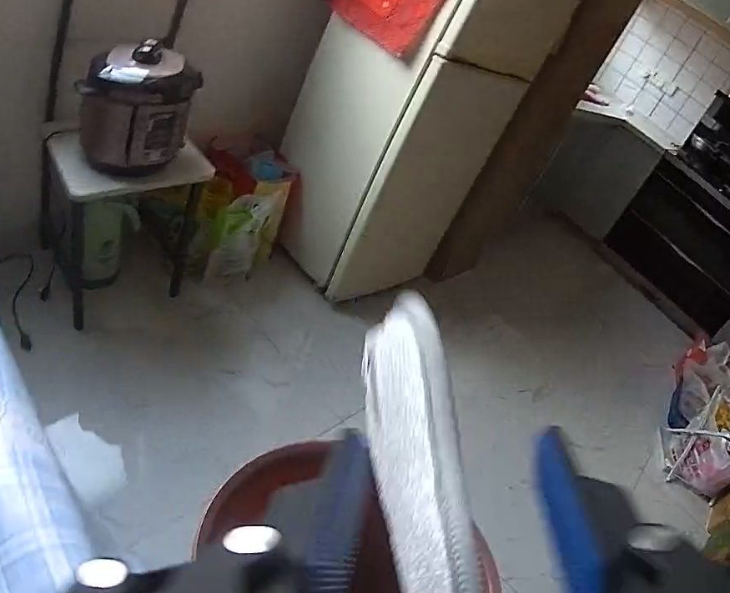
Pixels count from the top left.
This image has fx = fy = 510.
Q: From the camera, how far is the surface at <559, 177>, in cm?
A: 294 centimeters
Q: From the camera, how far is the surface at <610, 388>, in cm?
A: 192 centimeters
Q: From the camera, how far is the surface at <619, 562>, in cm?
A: 7 centimeters
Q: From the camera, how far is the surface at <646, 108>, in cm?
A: 291 centimeters
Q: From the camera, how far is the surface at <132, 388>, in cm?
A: 119 centimeters
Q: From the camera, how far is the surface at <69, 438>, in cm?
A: 102 centimeters
